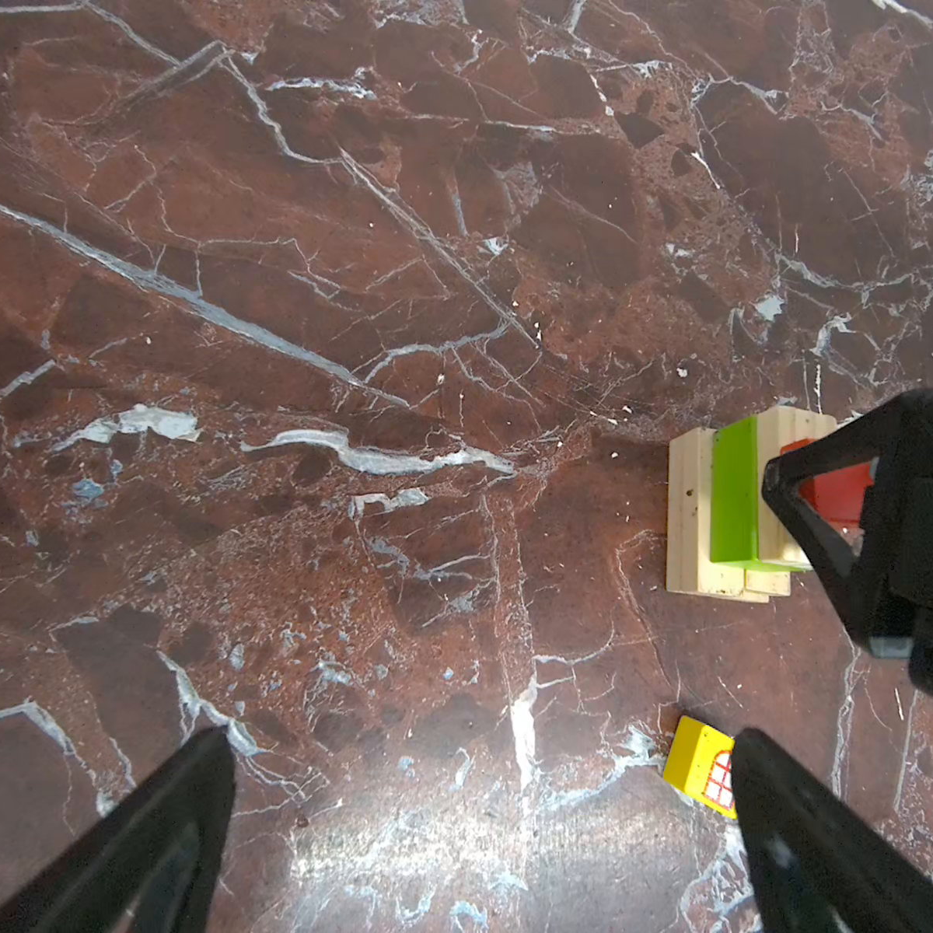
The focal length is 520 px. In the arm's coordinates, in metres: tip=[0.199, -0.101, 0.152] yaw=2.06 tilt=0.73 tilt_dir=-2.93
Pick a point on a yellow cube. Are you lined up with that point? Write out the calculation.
Yellow cube: pixel (700, 775)
Going straight down, the gripper lands at: (402, 668)
Offset right in the image ~ 0.132 m
Offset up in the image ~ -0.045 m
Image right, in the arm's axes = (cos(yaw), sin(yaw)) = (cos(2.06), sin(2.06)) = (-0.470, 0.883)
Image up, in the arm's axes = (-sin(yaw), cos(yaw)) = (-0.883, -0.470)
Move = offset right * image right + offset up * image up = 0.132 * (-0.470, 0.883) + (-0.045) * (-0.883, -0.470) = (-0.022, 0.138) m
Goal = tip + move = (0.199, -0.101) + (-0.022, 0.138) = (0.177, 0.037) m
Distance to move = sqrt((-0.022)**2 + 0.138**2) = 0.140 m
Lined up (within 0.02 m)? 0.140 >= 0.02, so no
